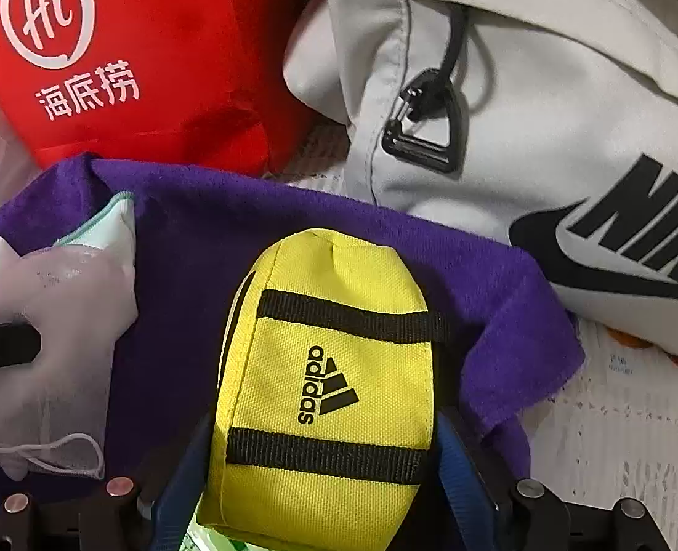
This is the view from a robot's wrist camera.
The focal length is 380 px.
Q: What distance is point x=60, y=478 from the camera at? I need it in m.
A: 0.126 m
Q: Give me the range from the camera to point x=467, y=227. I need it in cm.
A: 15.8 cm
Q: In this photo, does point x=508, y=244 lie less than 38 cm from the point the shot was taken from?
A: Yes
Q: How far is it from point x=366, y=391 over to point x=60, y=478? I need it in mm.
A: 156 mm
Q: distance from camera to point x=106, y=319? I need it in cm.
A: 15.3 cm
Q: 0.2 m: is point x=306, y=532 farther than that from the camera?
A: No
